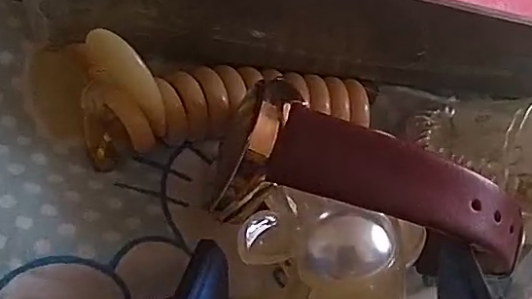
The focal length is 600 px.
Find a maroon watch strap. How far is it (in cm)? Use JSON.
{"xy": [332, 158], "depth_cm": 11.3}
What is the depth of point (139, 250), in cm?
12.1
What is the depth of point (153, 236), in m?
0.12
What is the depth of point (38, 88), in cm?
12.9
